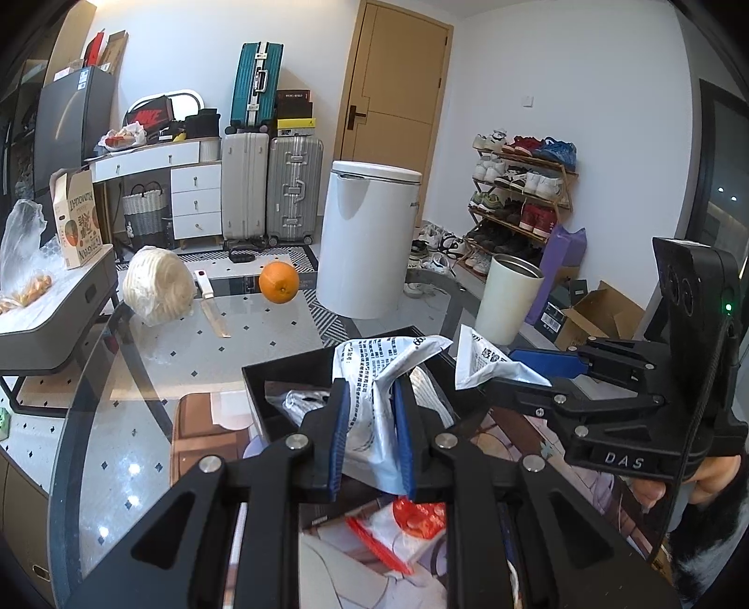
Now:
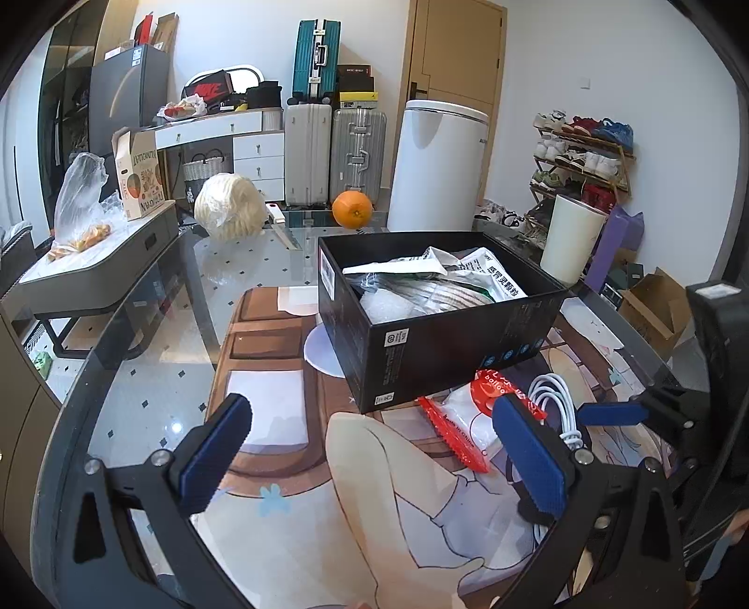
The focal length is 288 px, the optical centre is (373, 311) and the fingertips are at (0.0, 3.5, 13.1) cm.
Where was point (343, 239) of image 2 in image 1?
[260, 365]
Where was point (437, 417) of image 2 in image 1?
[365, 536]
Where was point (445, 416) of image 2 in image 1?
[372, 536]
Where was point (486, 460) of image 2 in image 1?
[410, 567]
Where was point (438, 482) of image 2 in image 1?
[371, 583]
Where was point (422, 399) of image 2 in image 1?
[350, 520]
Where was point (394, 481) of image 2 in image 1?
[335, 585]
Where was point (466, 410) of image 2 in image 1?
[389, 530]
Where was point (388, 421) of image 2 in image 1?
[323, 536]
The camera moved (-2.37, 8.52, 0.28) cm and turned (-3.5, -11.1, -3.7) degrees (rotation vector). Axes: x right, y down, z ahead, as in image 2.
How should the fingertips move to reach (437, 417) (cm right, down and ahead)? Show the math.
Match in image 1: (365, 536)
Lens distortion: too large to triangulate
Depth by eye ≈ 16.5 cm
Right of the camera ≈ 4.0 cm
Down from the camera ≈ 6.5 cm
From the fingertips = (right, down, depth) − fingertips = (4.0, 6.5, 16.5) − (0.0, 3.5, 13.1) = (4.0, 3.0, 3.4) cm
Between the fingers? no
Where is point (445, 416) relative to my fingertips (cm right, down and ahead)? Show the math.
Match in image 1: (372, 536)
Lens distortion: too large to triangulate
Depth by eye ≈ 16.4 cm
Right of the camera ≈ 4.4 cm
Down from the camera ≈ 6.4 cm
From the fingertips = (right, down, depth) − fingertips = (4.4, 6.4, 16.4) − (0.0, 3.5, 13.1) = (4.4, 2.9, 3.3) cm
Between the fingers? no
